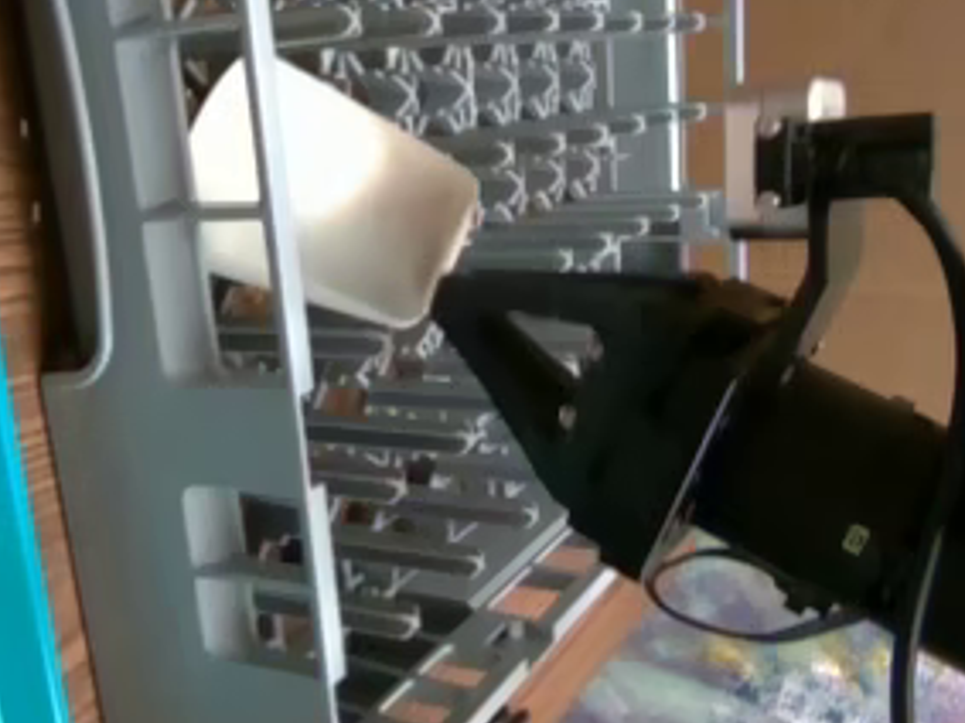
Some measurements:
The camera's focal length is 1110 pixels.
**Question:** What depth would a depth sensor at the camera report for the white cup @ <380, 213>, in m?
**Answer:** 0.351 meters

